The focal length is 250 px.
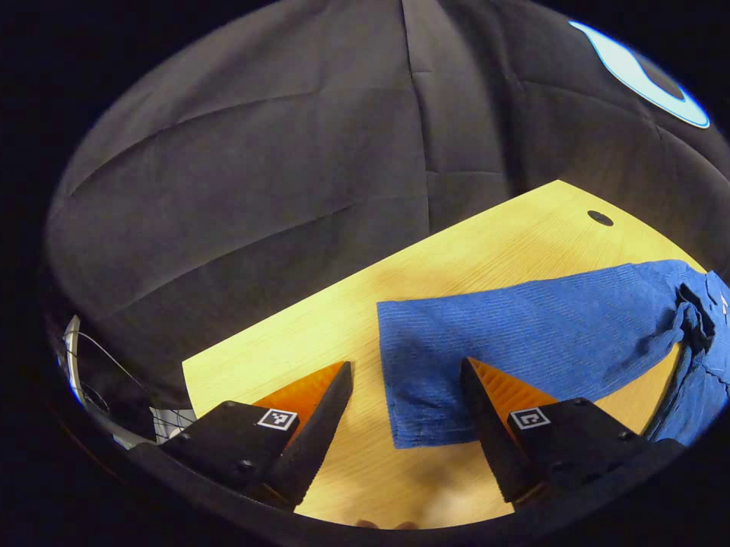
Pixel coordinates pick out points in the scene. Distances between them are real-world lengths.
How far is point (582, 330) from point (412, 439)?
154mm

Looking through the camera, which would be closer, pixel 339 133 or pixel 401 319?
pixel 401 319

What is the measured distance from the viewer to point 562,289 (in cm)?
16.0

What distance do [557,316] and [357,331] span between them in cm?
15.5

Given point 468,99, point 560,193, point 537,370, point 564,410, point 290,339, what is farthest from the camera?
point 468,99

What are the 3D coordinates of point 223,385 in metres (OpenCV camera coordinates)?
(-0.106, 0.089, 0.137)

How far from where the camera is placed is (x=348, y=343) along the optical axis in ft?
0.518

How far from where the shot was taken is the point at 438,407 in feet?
0.372

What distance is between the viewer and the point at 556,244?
0.213 m

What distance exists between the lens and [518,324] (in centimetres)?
14.6

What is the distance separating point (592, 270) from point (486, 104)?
22.36 inches

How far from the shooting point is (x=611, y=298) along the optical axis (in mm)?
139

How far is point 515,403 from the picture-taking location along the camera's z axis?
7.4 cm

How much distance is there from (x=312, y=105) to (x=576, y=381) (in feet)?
1.975

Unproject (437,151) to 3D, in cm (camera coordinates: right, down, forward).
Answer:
(17.6, -36.5, 54.2)

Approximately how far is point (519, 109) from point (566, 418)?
70.3cm

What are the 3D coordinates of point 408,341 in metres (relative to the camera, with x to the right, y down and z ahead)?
(0.028, 0.051, 0.152)

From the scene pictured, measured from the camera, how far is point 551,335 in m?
0.132

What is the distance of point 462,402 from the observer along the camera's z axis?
0.113 m

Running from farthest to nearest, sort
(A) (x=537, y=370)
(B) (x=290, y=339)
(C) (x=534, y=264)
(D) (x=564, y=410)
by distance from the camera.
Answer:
(C) (x=534, y=264), (B) (x=290, y=339), (A) (x=537, y=370), (D) (x=564, y=410)

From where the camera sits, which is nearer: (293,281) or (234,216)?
(234,216)

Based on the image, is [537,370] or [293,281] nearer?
[537,370]

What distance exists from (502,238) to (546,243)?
57 millimetres
